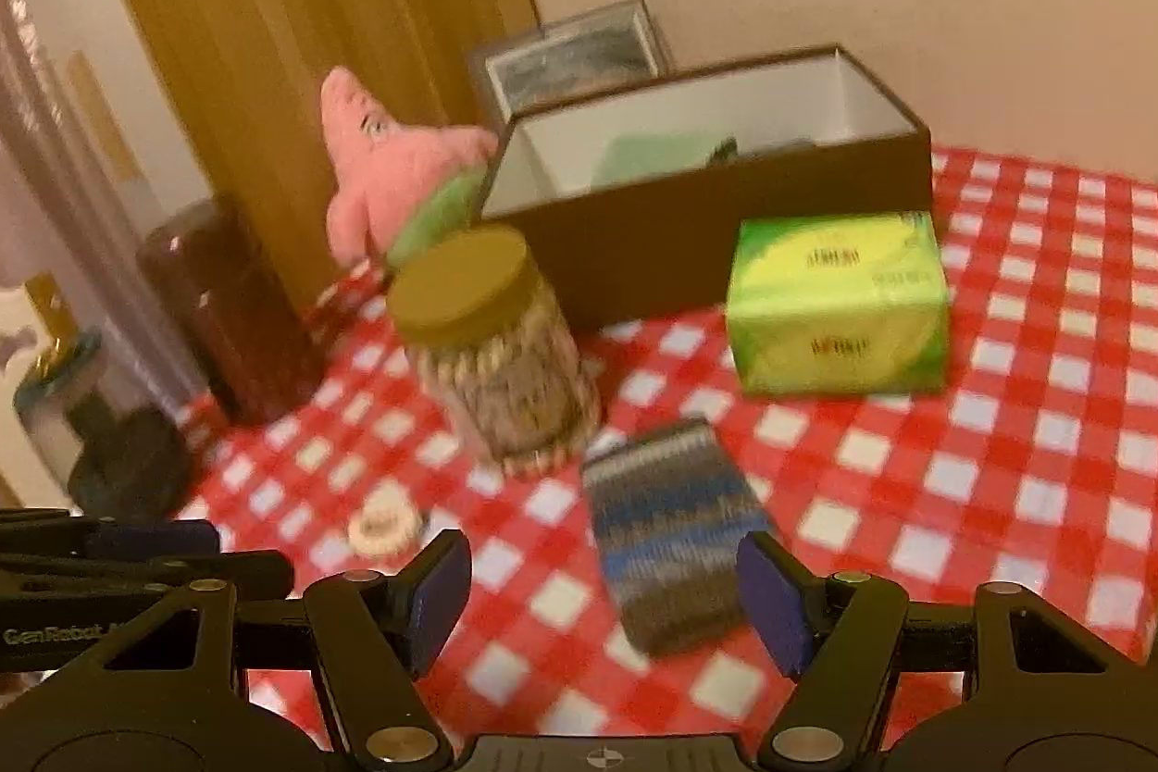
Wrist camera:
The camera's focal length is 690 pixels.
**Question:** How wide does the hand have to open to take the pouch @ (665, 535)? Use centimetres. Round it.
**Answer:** 10

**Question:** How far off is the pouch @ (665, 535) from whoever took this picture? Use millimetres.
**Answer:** 363

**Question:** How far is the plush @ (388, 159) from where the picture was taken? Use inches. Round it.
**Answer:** 25

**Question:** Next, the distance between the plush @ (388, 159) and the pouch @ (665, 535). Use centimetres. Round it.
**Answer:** 48

